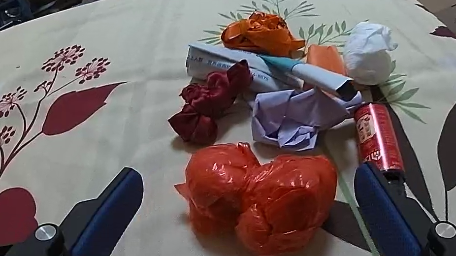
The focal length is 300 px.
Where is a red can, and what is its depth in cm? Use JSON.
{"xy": [378, 137], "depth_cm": 15.8}
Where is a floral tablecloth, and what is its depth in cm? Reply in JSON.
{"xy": [46, 73], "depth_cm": 28.5}
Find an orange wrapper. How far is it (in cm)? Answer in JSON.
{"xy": [257, 33], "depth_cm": 23.3}
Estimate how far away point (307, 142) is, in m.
0.17
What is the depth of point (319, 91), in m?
0.17
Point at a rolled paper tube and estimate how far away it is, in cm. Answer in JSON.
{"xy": [268, 68], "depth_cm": 22.4}
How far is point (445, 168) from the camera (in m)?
0.16
